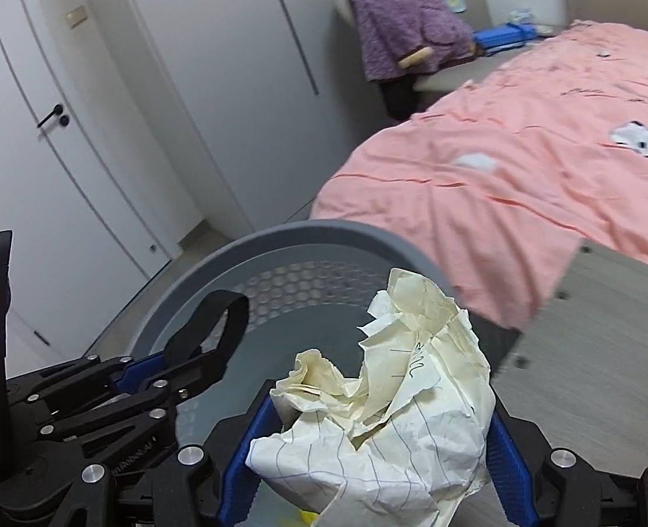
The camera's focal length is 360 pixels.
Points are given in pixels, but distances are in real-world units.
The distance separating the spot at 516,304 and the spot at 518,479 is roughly 0.32 m.
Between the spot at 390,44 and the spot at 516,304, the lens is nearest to the spot at 516,304.
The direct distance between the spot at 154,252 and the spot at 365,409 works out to 1.83 m.
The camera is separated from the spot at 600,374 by 0.14 m.
